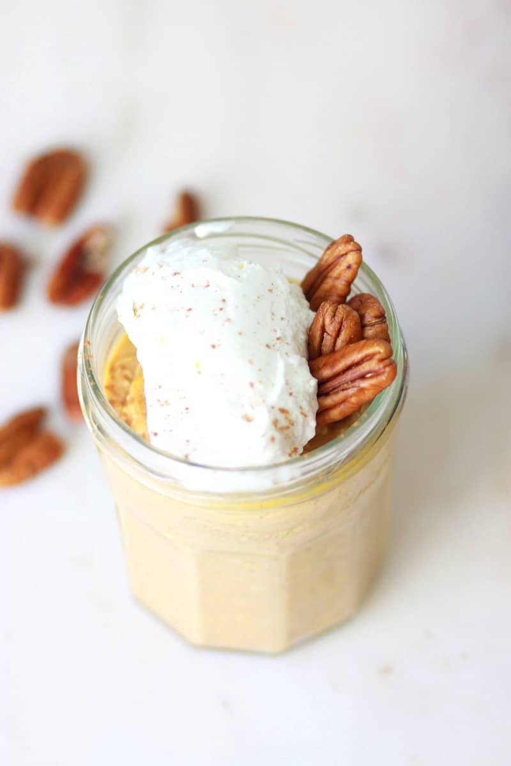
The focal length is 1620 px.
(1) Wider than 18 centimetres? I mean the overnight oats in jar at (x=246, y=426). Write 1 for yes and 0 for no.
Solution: 0
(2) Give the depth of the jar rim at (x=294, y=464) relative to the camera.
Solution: 37.8 centimetres
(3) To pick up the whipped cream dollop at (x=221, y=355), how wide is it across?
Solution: 4.4 centimetres
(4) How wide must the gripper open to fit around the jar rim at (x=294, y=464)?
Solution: 8.1 centimetres
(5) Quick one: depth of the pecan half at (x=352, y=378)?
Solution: 38.7 centimetres
